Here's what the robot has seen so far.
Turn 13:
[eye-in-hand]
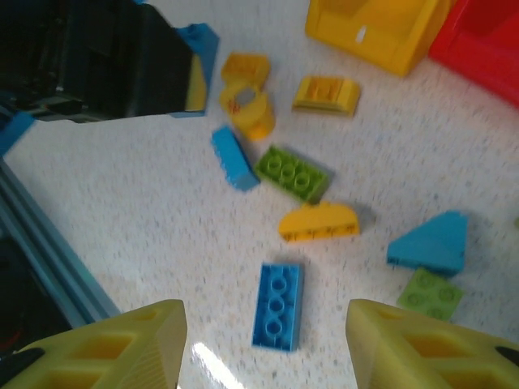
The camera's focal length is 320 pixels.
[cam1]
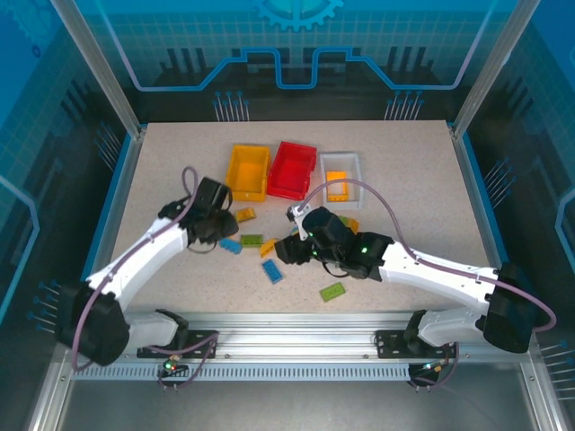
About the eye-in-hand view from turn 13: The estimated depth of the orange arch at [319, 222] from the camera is 10in.
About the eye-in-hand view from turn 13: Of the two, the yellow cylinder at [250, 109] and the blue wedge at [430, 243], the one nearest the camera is the blue wedge.
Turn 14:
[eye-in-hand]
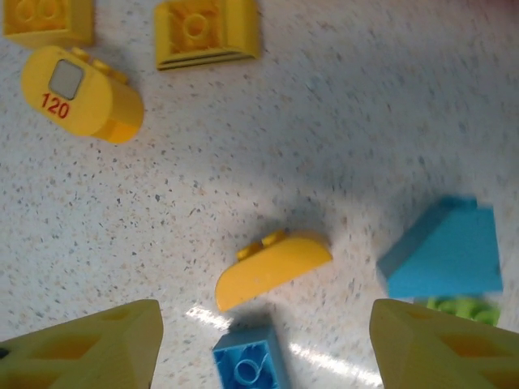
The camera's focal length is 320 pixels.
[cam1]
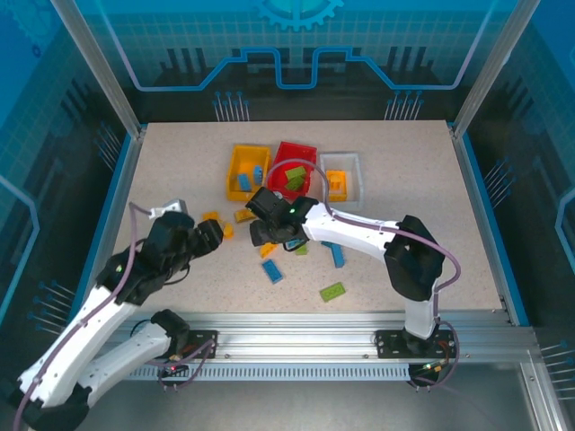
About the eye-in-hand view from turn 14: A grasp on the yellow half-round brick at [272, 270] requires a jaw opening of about 1in.
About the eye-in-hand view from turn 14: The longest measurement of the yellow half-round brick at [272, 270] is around 2in.
